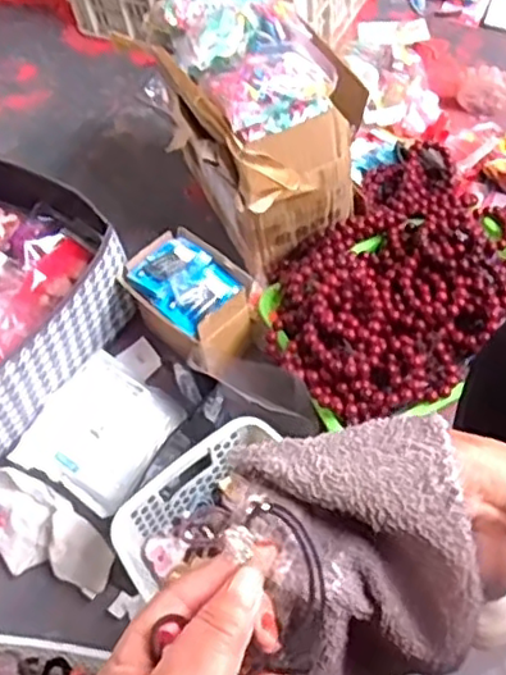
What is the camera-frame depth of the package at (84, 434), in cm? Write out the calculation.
Edge pixels: (112, 356), (28, 471)
Physical span across the line of sight ≈ 16.6 cm
Span in pixels = sqrt((112 - 28)^2 + (471 - 356)^2) = 142 px
Focal length ≈ 750 px
Distance from the camera = focal length * physical span / span in pixels = 750 * 16.6 / 142 = 87.7 cm
